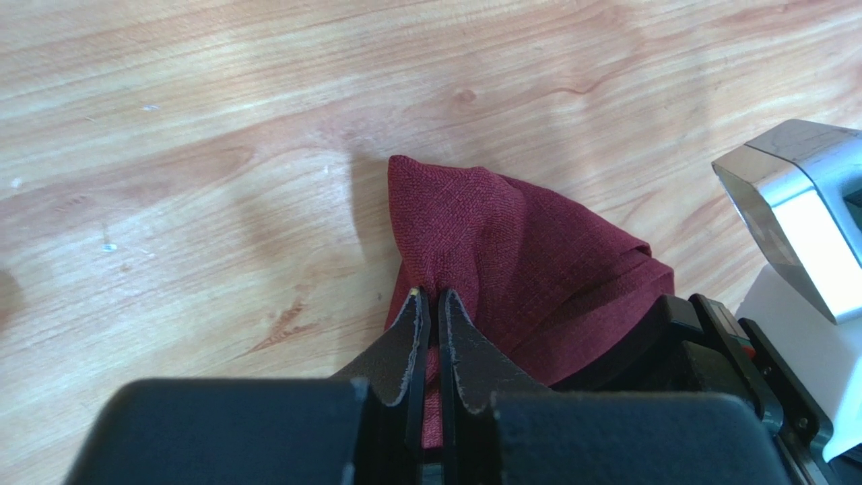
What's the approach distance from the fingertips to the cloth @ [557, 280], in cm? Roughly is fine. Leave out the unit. 3
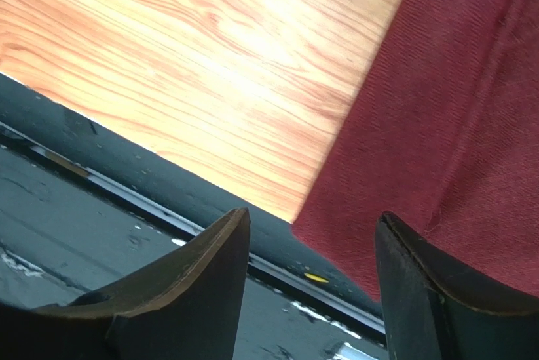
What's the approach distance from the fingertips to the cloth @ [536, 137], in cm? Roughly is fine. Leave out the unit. 4
